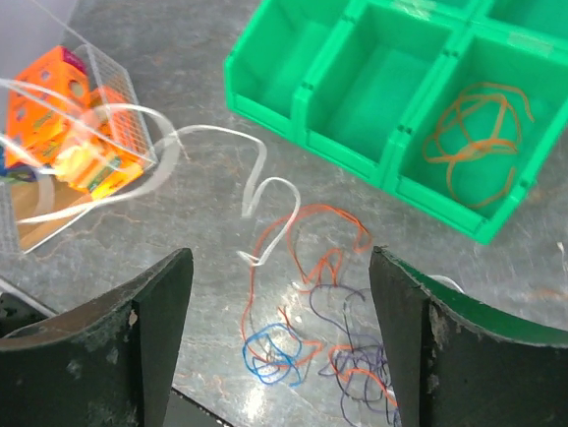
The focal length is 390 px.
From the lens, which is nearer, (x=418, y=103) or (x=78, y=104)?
(x=418, y=103)

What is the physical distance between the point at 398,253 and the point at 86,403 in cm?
40.2

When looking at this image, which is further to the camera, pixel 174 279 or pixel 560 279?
pixel 560 279

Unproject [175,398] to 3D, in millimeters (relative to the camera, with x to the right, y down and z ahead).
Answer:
(-142, 242, 501)

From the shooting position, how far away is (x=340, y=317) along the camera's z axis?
44.6 centimetres

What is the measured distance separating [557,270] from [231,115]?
0.439 metres

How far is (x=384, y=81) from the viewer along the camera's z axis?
1.568 feet

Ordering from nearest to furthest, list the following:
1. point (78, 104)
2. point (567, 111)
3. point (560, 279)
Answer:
point (567, 111)
point (560, 279)
point (78, 104)

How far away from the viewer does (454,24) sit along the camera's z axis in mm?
382

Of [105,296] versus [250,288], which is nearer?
[105,296]

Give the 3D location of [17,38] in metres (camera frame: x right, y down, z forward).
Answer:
(-0.490, -0.321, 0.697)

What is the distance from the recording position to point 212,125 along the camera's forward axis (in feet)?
1.853

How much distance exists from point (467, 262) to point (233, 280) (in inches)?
11.09

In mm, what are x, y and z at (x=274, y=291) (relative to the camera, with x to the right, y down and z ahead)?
(-12, 97, 481)

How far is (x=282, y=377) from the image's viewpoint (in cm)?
45.8

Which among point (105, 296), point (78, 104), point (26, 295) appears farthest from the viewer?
point (26, 295)

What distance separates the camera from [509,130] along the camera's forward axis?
1.357 ft

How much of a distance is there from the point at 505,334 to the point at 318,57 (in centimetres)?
41.4

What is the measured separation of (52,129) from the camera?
0.461 m

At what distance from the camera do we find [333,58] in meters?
0.424

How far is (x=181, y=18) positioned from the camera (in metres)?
0.631

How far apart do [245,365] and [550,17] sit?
53.9cm

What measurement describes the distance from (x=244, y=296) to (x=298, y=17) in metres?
0.386
